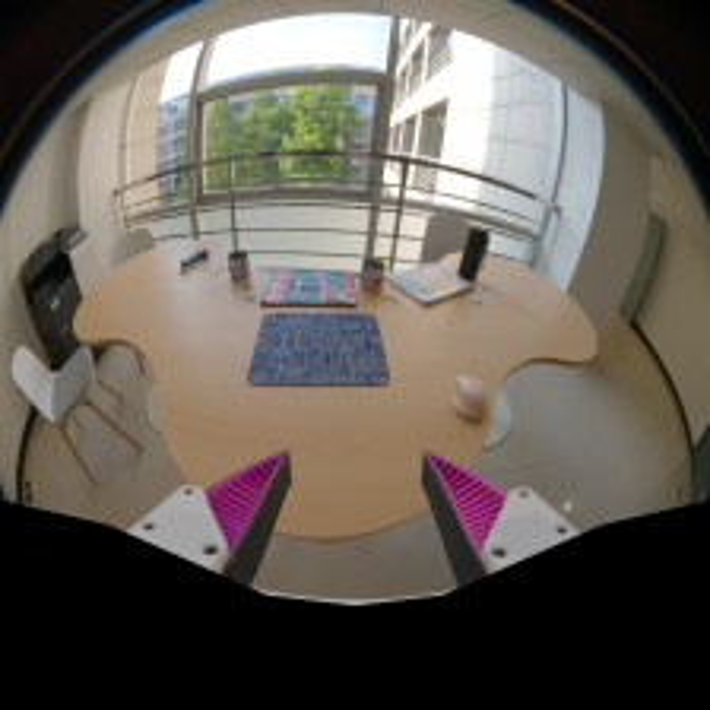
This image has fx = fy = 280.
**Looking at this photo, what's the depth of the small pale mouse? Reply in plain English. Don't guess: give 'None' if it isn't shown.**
The small pale mouse sits about 524 mm away.

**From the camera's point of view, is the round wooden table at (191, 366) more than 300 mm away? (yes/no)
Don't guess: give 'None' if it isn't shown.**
yes

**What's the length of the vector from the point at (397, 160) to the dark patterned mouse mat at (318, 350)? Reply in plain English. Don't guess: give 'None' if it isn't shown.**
About 1738 mm.

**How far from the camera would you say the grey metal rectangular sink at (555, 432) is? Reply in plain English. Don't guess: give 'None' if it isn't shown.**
None

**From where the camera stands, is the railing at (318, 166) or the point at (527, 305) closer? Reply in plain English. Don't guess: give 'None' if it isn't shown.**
the point at (527, 305)

